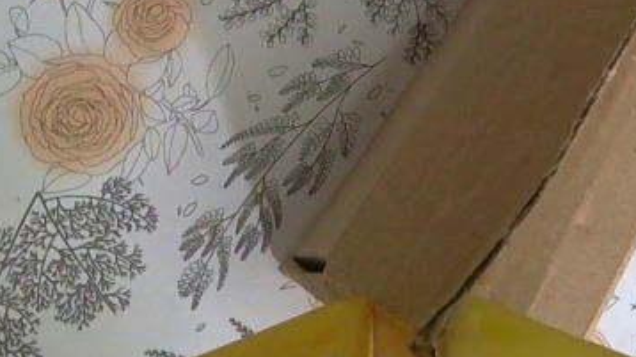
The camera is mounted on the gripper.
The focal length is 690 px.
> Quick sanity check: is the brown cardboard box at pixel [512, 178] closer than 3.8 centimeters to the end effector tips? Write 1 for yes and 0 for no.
1
